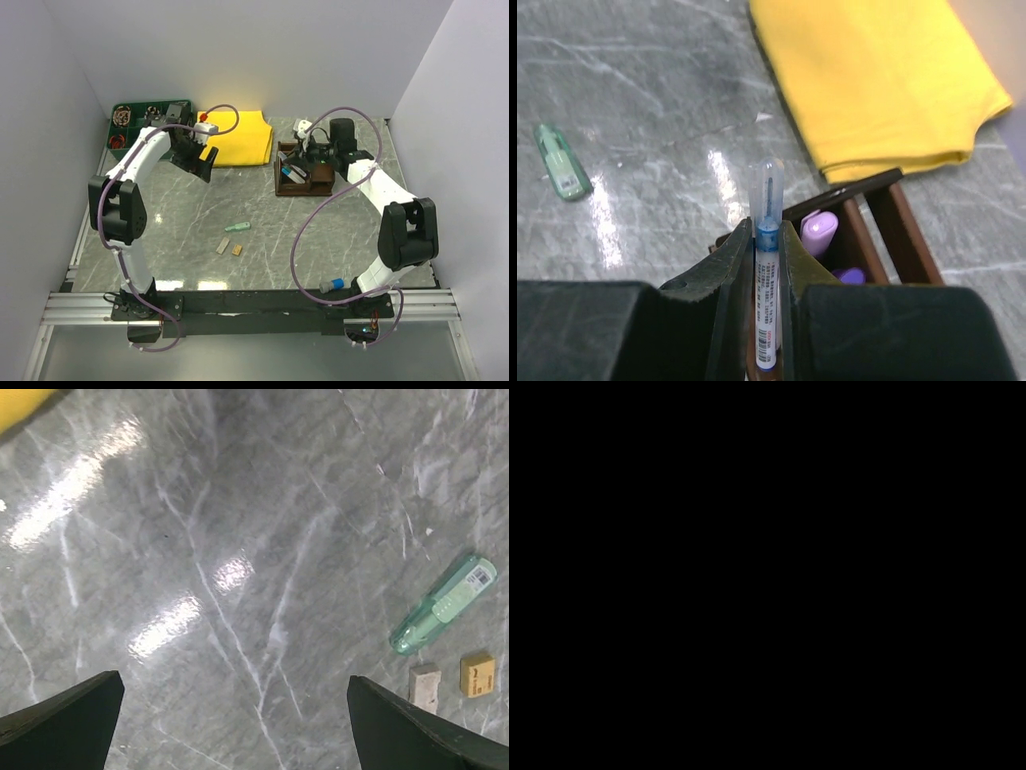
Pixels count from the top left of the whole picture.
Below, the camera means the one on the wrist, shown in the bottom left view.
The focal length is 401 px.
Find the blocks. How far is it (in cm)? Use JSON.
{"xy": [475, 674], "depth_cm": 31.0}
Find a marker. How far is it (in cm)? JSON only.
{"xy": [444, 604], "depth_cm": 27.5}
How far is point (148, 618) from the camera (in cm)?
25.5
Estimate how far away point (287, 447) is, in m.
0.222
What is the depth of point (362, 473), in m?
0.236
